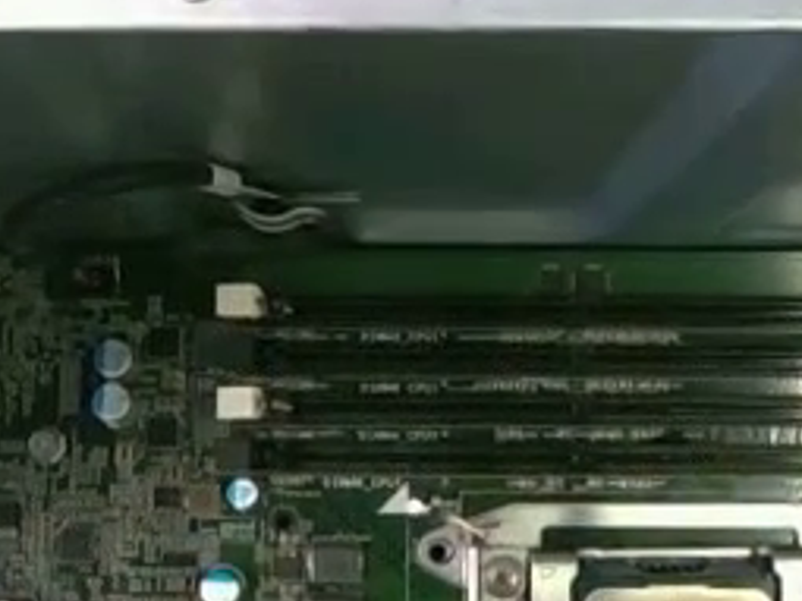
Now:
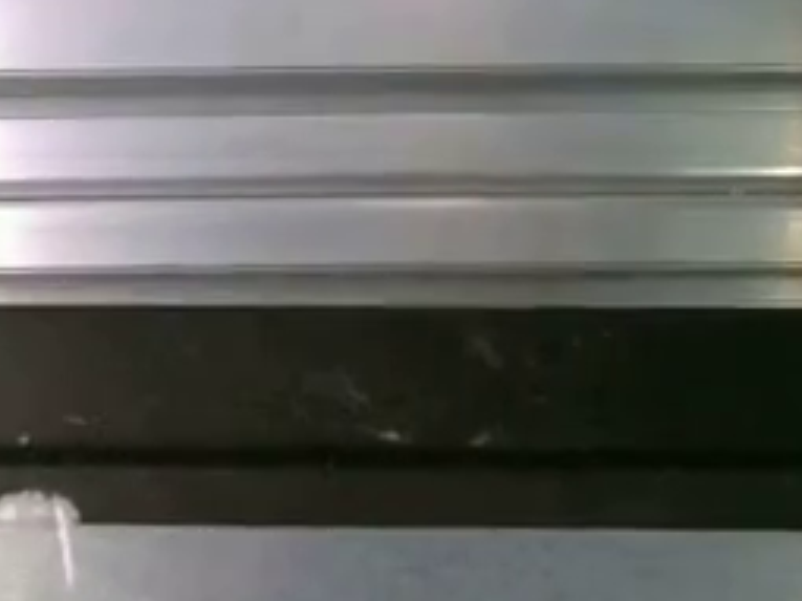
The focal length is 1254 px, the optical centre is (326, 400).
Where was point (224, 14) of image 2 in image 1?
out of view
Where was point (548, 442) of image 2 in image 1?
out of view
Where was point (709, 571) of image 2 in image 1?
out of view
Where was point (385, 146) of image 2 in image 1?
out of view
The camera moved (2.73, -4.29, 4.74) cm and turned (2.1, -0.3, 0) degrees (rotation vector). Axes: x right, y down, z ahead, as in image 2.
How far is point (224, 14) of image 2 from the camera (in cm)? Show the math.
In image 1: out of view, so can't triangulate
Depth ≈ 25.1 cm
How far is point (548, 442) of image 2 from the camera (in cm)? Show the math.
In image 1: out of view, so can't triangulate
Depth ≈ 6.6 cm
